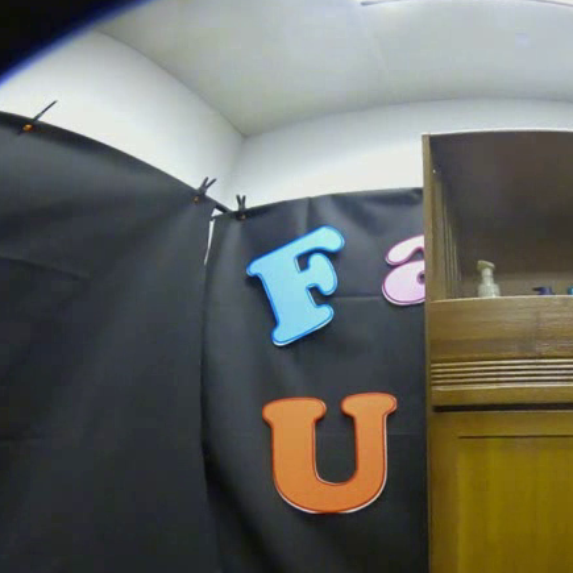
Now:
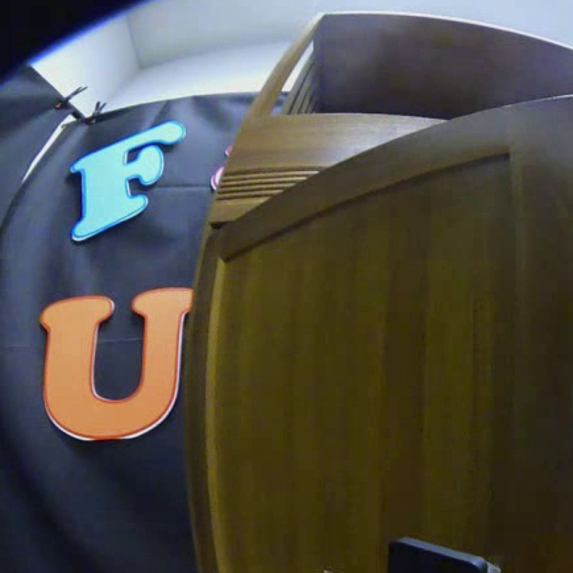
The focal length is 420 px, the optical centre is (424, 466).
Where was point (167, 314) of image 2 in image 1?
[373, 415]
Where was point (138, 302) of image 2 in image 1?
[347, 404]
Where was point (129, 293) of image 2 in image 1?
[337, 395]
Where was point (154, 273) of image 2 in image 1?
[354, 377]
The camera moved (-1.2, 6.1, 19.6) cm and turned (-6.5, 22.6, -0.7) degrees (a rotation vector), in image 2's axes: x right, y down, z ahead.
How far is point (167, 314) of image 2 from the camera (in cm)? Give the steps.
Same point in image 1: (373, 415)
Lens distortion: too large to triangulate
Depth ≈ 54.9 cm
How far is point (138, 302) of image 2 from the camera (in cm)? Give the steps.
Same point in image 1: (347, 404)
Lens distortion: too large to triangulate
Depth ≈ 52.7 cm
